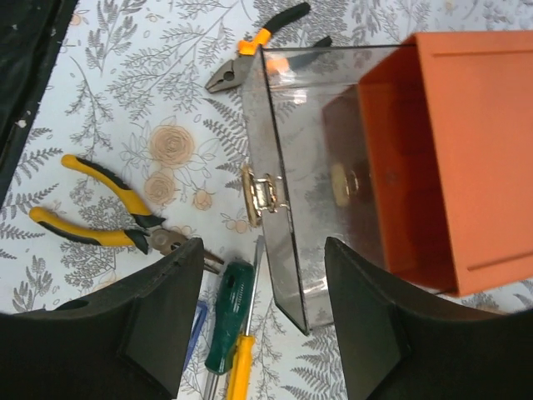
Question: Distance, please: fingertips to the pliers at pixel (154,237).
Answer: 16.5 cm from the fingertips.

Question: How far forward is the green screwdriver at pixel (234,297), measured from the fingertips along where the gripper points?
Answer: Around 3.8 cm forward.

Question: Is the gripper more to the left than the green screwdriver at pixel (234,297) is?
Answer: No

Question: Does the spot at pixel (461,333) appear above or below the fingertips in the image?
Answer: In the image, the spot at pixel (461,333) is below the fingertips.

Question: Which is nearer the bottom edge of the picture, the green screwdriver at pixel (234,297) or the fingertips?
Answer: The green screwdriver at pixel (234,297) is nearer the bottom of the picture than the fingertips.

